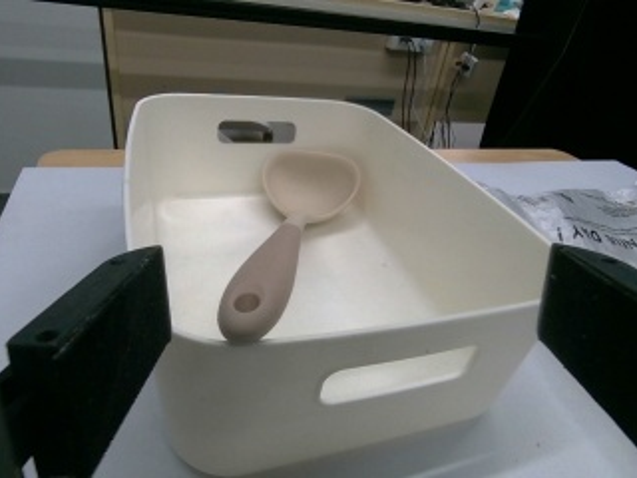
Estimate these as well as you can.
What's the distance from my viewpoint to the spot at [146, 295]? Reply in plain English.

Maybe 83 millimeters.

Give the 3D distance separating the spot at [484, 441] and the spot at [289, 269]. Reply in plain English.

Close to 145 millimeters.

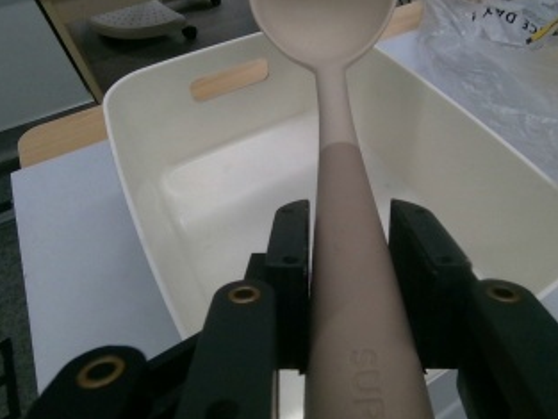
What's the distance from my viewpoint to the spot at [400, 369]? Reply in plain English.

Maybe 63 millimeters.

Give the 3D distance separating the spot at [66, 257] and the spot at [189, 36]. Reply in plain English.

Close to 1655 millimeters.

